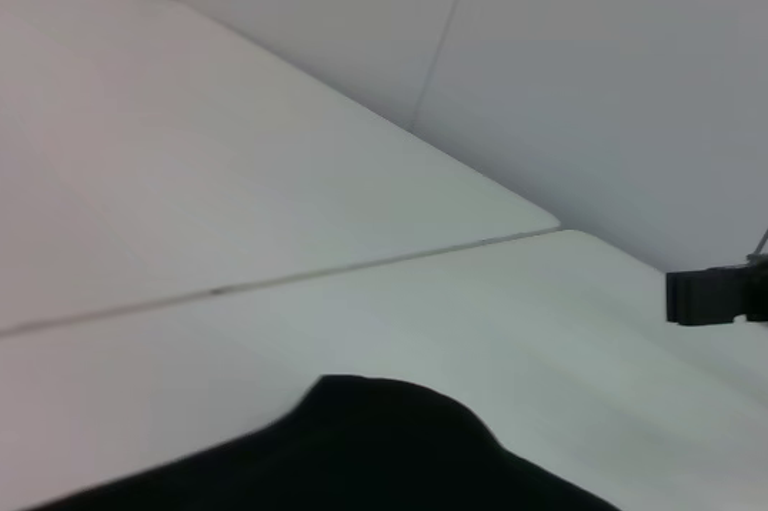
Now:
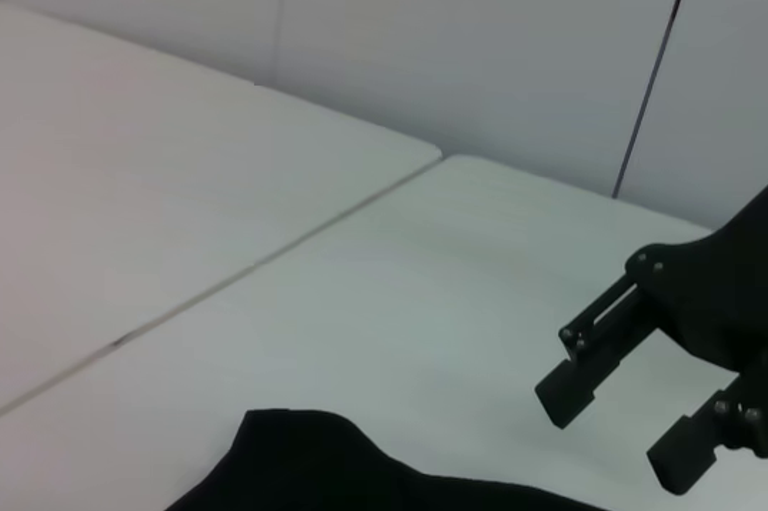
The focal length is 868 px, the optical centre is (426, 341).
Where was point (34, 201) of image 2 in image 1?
[171, 162]
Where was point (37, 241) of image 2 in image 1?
[165, 192]
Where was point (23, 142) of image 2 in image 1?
[173, 114]
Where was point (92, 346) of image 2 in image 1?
[192, 287]
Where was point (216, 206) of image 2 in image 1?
[336, 209]
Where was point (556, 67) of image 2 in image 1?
[693, 165]
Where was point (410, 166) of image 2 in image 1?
[528, 226]
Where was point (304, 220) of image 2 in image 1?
[417, 241]
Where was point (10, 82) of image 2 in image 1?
[174, 67]
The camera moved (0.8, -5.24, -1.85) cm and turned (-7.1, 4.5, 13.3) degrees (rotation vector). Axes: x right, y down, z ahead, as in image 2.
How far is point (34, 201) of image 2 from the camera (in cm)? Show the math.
Same point in image 1: (171, 162)
Lens distortion: small
Corrected for the turn = (171, 162) rotated by (7.1, -4.5, -13.3) degrees = (37, 117)
Disparity in y = 117 − 201 = -84 px
Pixels from centre = 117 − 341 = -224 px
Depth = (focal length × move down − pixels from centre × move ahead) ÷ disparity = (868 × (-5.24) − (-224) × (-1.85)) ÷ (-84) = (-4548.32 − 414.4) ÷ (-84) = -4962.72 ÷ (-84) = 59.1 cm
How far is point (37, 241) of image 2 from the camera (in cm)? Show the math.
Same point in image 1: (165, 192)
Lens distortion: small
Corrected for the turn = (165, 192) rotated by (7.1, -4.5, -13.3) degrees = (39, 150)
Disparity in y = 150 − 241 = -91 px
Pixels from centre = 150 − 341 = -191 px
Depth = (focal length × move down − pixels from centre × move ahead) ÷ disparity = (868 × (-5.24) − (-191) × (-1.85)) ÷ (-91) = (-4548.32 − 353.35) ÷ (-91) = -4901.67 ÷ (-91) = 53.9 cm
